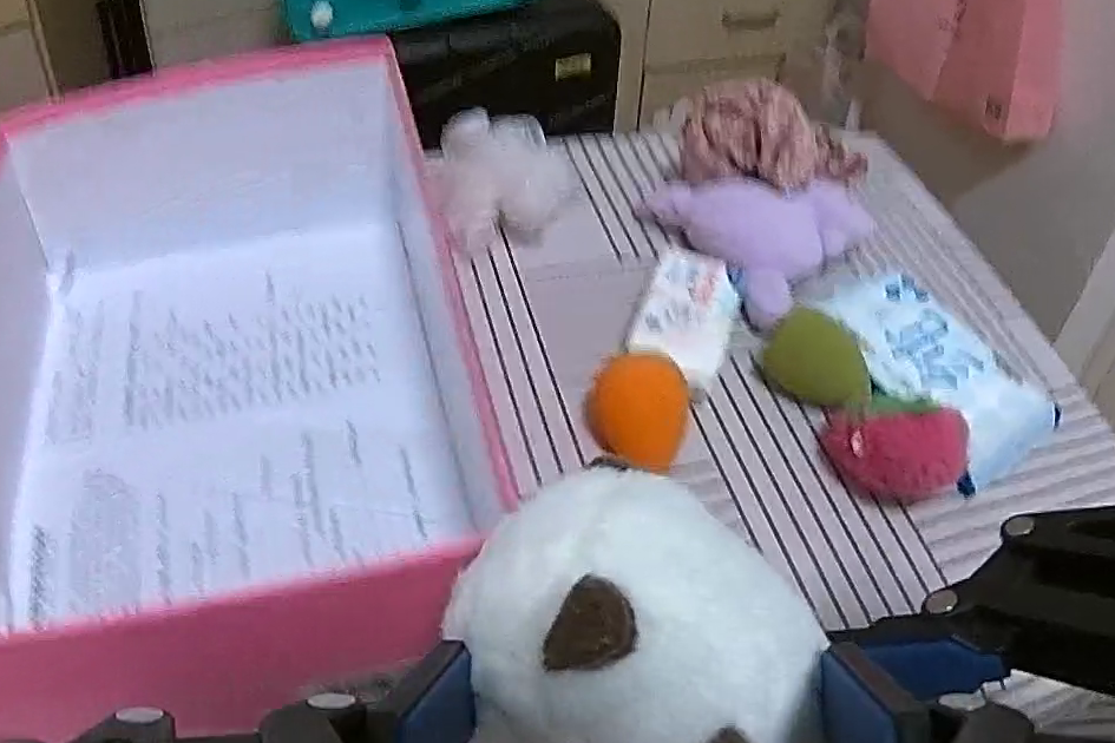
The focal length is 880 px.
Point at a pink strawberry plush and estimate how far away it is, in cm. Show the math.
Position in the image: (891, 447)
Endpoints: (826, 460), (968, 454)
Size in the image = sqrt((968 - 826)**2 + (460 - 454)**2) = 142 px
True size ~ 5.9 cm
Depth = focal length * true size / size in the image = 880 * 5.9 / 142 = 36.6 cm
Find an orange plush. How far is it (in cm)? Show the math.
Position in the image: (637, 407)
Endpoints: (588, 388), (688, 426)
Size in the image = sqrt((688 - 588)**2 + (426 - 388)**2) = 107 px
True size ~ 4.3 cm
Depth = focal length * true size / size in the image = 880 * 4.3 / 107 = 35.4 cm
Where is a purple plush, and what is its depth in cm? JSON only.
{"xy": [766, 235], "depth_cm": 42.1}
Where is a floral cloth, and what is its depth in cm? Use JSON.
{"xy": [755, 133], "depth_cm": 43.2}
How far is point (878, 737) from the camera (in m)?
0.108
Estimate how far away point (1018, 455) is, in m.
0.385
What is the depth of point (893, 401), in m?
0.342
